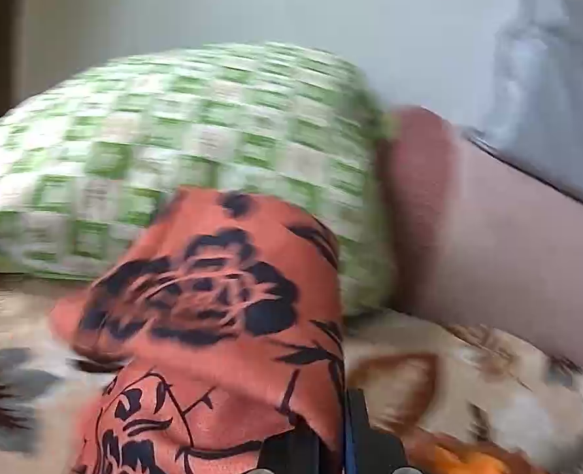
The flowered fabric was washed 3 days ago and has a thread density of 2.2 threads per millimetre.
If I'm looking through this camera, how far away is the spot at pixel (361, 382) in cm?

38.7 cm

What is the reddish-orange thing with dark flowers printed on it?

It is a piece of patterned cloth.

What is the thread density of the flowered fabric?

2.2 threads per millimetre

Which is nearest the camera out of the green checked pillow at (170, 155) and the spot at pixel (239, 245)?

The spot at pixel (239, 245)

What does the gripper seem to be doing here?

handling or folding a cloth

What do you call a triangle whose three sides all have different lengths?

It is called a scalene triangle.

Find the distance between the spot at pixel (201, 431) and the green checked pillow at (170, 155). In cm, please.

29.2 cm

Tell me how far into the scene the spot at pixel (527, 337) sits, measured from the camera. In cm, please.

49.6 cm

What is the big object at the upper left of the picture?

a pillow

